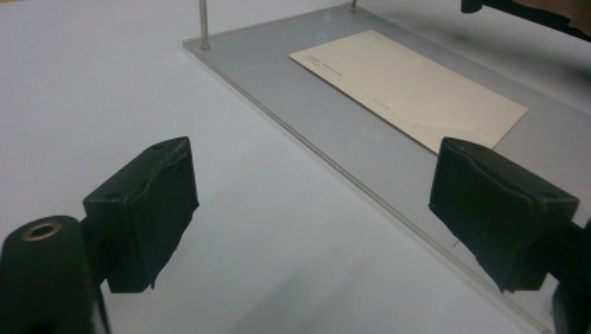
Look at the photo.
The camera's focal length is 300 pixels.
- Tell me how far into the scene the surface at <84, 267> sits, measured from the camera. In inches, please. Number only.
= 2.1
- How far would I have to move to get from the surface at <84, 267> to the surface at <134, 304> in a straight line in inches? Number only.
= 3.2
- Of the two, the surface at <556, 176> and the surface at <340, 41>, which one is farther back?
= surface at <340, 41>
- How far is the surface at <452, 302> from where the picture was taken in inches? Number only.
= 5.4
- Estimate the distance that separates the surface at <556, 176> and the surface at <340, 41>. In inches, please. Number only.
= 8.9
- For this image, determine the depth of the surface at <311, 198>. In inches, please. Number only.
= 6.7
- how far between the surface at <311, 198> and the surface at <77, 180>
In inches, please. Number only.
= 5.0
